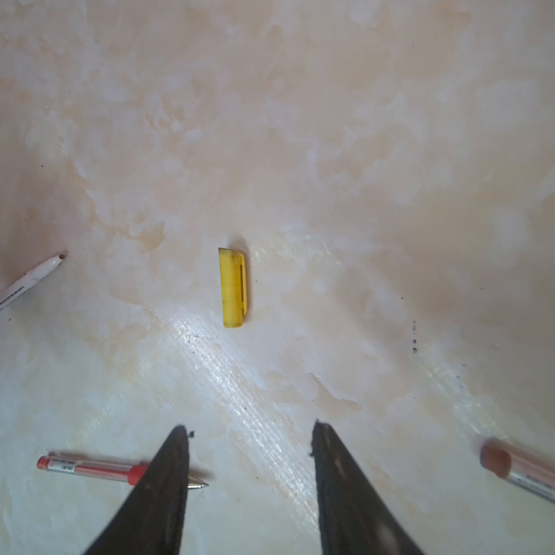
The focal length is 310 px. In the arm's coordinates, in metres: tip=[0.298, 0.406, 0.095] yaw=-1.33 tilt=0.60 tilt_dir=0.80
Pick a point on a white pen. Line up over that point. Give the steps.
White pen: at (15, 290)
Going straight down, the gripper lands at: (296, 367)
Error right in the image ≈ -0.212 m
Error up in the image ≈ 0.037 m
Image right, in the arm's axes = (cos(yaw), sin(yaw)) = (cos(-1.33), sin(-1.33)) = (0.238, -0.971)
Image up, in the arm's axes = (-sin(yaw), cos(yaw)) = (0.971, 0.238)
Move = error right × image right + error up × image up = -0.212 × (0.238, -0.971) + 0.037 × (0.971, 0.238) = (-0.015, 0.215) m
New position = tip + move = (0.298, 0.406) + (-0.015, 0.215) = (0.283, 0.621) m
Length of the move = √((-0.015)² + 0.215²) = 0.216 m
Lined up before the move (within 0.02 m)? 0.216 ≥ 0.02, so no
